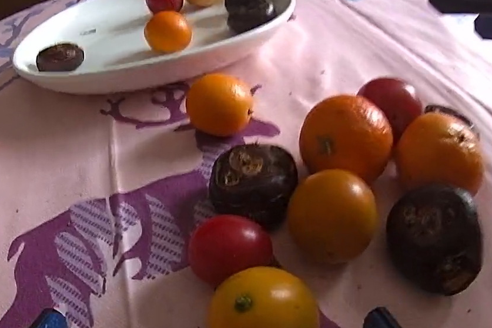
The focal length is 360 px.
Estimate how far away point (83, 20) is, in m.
0.343
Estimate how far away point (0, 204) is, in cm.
19.0
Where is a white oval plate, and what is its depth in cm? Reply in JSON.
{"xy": [114, 72], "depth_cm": 20.3}
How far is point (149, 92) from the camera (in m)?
0.245
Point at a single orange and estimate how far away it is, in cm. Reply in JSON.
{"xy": [220, 103], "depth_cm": 18.3}
